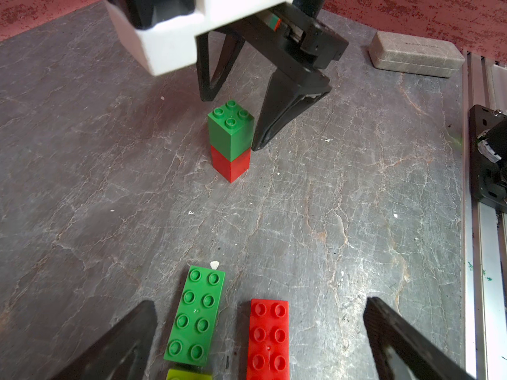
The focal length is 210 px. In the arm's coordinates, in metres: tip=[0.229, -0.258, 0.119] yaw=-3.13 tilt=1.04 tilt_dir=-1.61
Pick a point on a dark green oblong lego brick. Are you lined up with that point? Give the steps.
Dark green oblong lego brick: pixel (229, 119)
Where the gripper would land if lowered vertically: (250, 320)
Error right in the picture ≈ -0.025 m
Error up in the picture ≈ 0.144 m
Picture right, in the arm's axes = (cos(yaw), sin(yaw)) = (cos(-3.13), sin(-3.13)) = (-1.000, -0.012)
Picture up, in the arm's axes = (-sin(yaw), cos(yaw)) = (0.012, -1.000)
Move = error right × picture right + error up × picture up = -0.025 × (-1.000, -0.012) + 0.144 × (0.012, -1.000) = (0.027, -0.144) m
New position = tip + move = (0.229, -0.258) + (0.027, -0.144) = (0.256, -0.402) m
Length of the move = √(0.027² + (-0.144)²) = 0.147 m
Lined up (within 0.02 m)? 0.147 ≥ 0.02, so no
